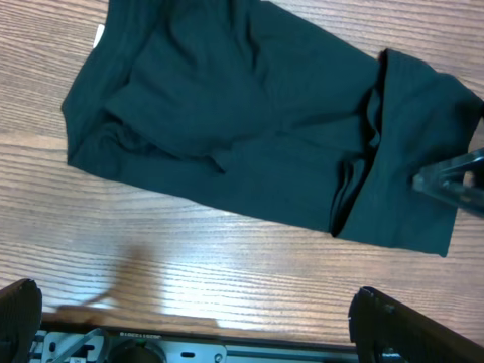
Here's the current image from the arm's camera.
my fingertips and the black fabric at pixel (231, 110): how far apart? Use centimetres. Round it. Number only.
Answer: 30
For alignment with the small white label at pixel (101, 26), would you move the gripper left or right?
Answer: left
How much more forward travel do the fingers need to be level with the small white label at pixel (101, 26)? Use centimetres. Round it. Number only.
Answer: 31
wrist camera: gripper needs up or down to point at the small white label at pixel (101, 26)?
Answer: up
